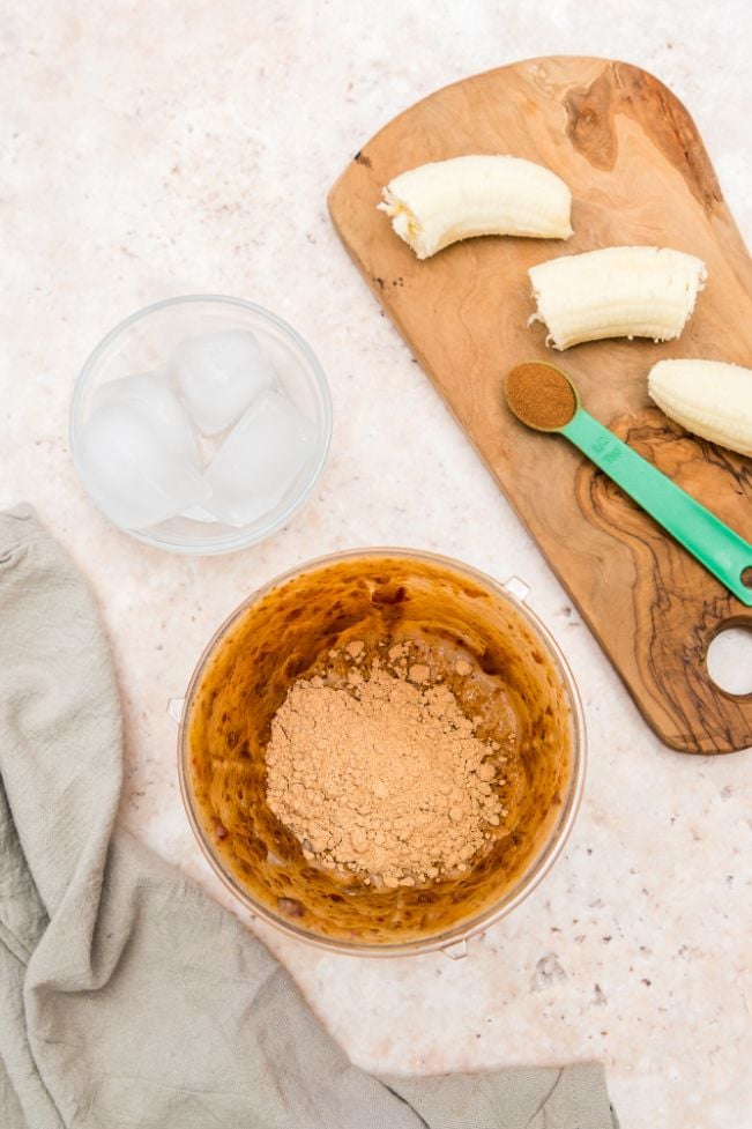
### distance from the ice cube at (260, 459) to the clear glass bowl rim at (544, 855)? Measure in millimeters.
177 mm.

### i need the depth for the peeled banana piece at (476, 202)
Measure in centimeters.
58.9 cm.

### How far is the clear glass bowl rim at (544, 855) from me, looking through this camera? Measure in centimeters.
54.3 cm.

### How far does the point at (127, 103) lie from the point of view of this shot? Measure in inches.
24.7 in.

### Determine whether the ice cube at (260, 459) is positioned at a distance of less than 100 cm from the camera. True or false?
True.

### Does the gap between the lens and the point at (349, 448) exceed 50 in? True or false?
False.

